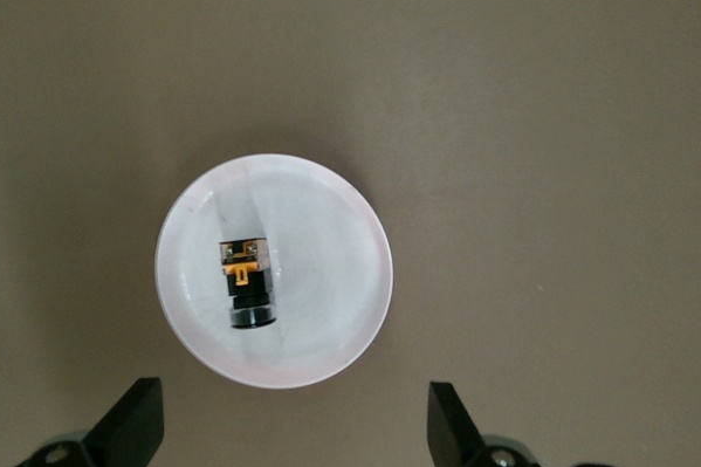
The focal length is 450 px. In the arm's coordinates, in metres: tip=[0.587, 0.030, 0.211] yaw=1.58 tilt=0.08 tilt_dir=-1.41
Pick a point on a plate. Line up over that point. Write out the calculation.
Plate: pixel (330, 254)
Where the gripper would land: (334, 270)
Offset right in the picture ~ -0.003 m
Offset up in the picture ~ 0.013 m
Picture right, in the arm's axes = (cos(yaw), sin(yaw)) = (cos(1.58), sin(1.58)) = (-0.009, 1.000)
Picture up, in the arm's axes = (-sin(yaw), cos(yaw)) = (-1.000, -0.009)
Move = offset right * picture right + offset up * picture up = -0.003 * (-0.009, 1.000) + 0.013 * (-1.000, -0.009) = (-0.013, -0.003) m
New position = tip + move = (0.587, 0.030) + (-0.013, -0.003) = (0.574, 0.027) m
Distance to move = sqrt((-0.013)**2 + (-0.003)**2) = 0.013 m
Already lined up (within 0.02 m)? 0.013 < 0.02, so yes
